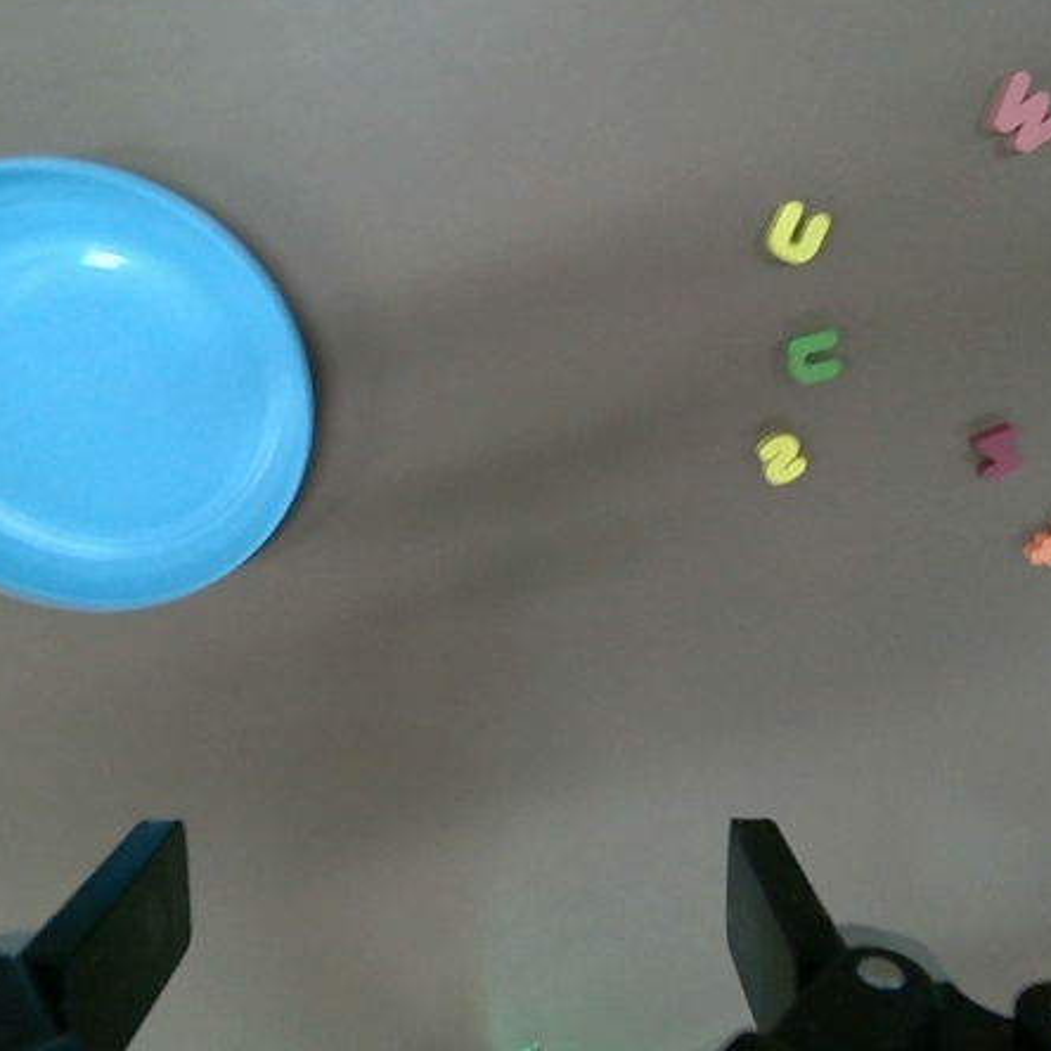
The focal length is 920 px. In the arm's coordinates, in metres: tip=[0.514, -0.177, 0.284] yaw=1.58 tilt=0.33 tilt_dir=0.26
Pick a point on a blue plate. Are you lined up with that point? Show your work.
Blue plate: pixel (67, 377)
Where the gripper would land: (443, 386)
Gap right in the image ≈ -0.167 m
Gap up in the image ≈ 0.013 m
Image right, in the arm's axes = (cos(yaw), sin(yaw)) = (cos(1.58), sin(1.58)) = (-0.009, 1.000)
Image up, in the arm's axes = (-sin(yaw), cos(yaw)) = (-1.000, -0.009)
Move = gap right * image right + gap up * image up = -0.167 * (-0.009, 1.000) + 0.013 * (-1.000, -0.009) = (-0.011, -0.167) m
Goal = tip + move = (0.514, -0.177) + (-0.011, -0.167) = (0.503, -0.344) m
Length of the move = sqrt((-0.011)^2 + (-0.167)^2) = 0.167 m
Lined up (within 0.02 m)? 0.167 >= 0.02, so no
